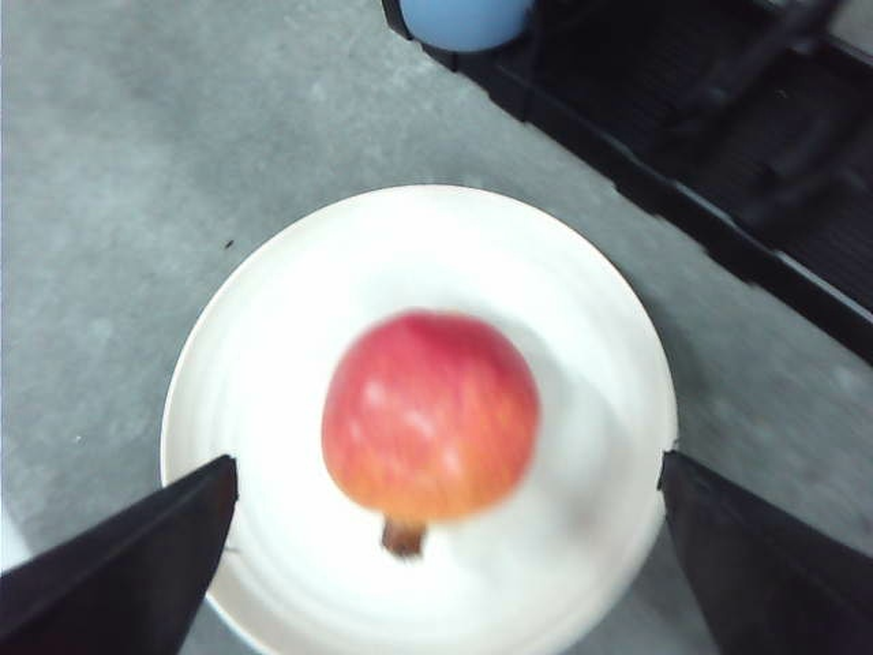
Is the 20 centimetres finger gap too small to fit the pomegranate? No.
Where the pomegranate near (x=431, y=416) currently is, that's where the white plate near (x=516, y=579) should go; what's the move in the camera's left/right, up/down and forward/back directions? Left by 3.1 centimetres; up by 6.8 centimetres; back by 4.5 centimetres.
